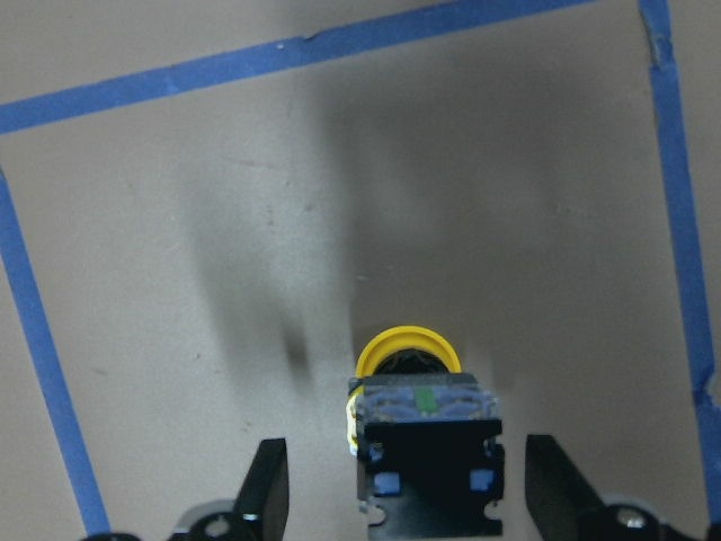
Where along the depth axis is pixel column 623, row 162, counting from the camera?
Measured from the camera, pixel column 623, row 162 is 7.6 in away.
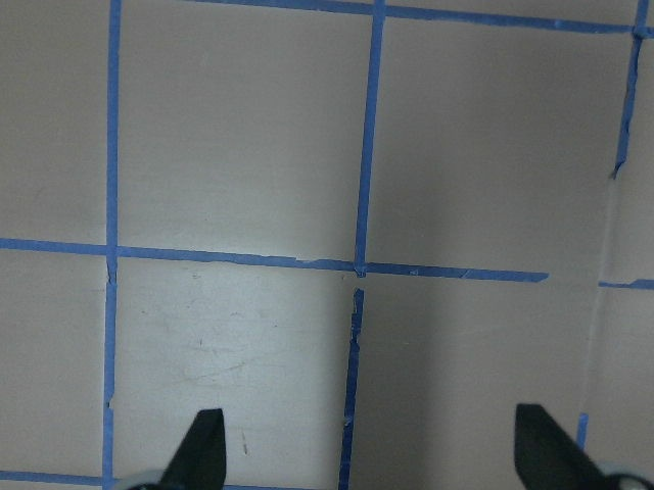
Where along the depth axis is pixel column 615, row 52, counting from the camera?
Measured from the camera, pixel column 615, row 52 is 17.6 in away.
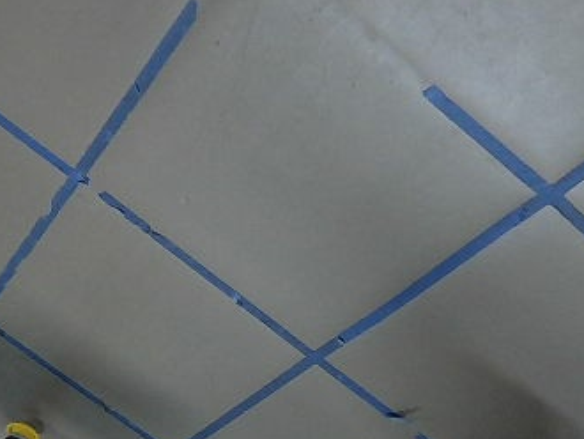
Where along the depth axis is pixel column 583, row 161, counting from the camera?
Measured from the camera, pixel column 583, row 161 is 19.7 in away.
